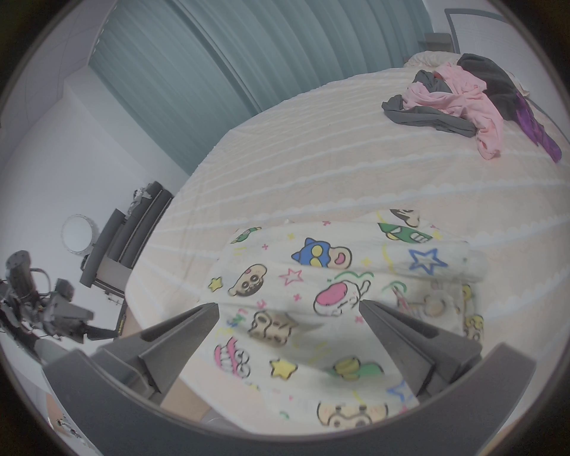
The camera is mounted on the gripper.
Q: Identify whichever of the spot at pixel 172,183 and the spot at pixel 330,301 lies farther from the camera.
A: Of the spot at pixel 172,183 and the spot at pixel 330,301, the camera is farther from the spot at pixel 172,183.
Q: How far do you reckon the spot at pixel 407,239 is from the spot at pixel 393,180? (Unit: mm)
A: The direct distance between the spot at pixel 407,239 and the spot at pixel 393,180 works out to 123 mm.
Q: Out of the spot at pixel 263,278 and the spot at pixel 386,275, which is closer in?
A: Measured from the camera, the closer of the spot at pixel 263,278 and the spot at pixel 386,275 is the spot at pixel 386,275.
